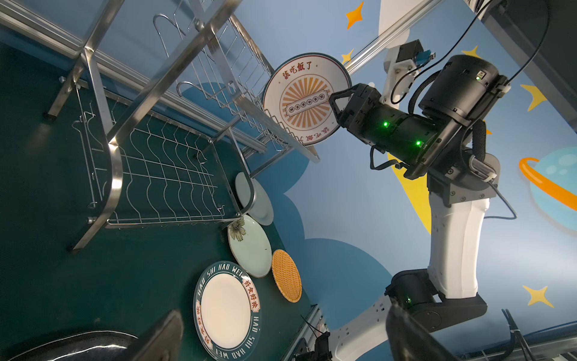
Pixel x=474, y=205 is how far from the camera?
11.4 inches
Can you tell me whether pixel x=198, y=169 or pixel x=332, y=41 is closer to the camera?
Pixel x=198, y=169
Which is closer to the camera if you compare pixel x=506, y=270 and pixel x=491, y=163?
Pixel x=491, y=163
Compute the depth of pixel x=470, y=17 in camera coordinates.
25.5 inches
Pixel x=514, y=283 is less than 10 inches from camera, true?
No
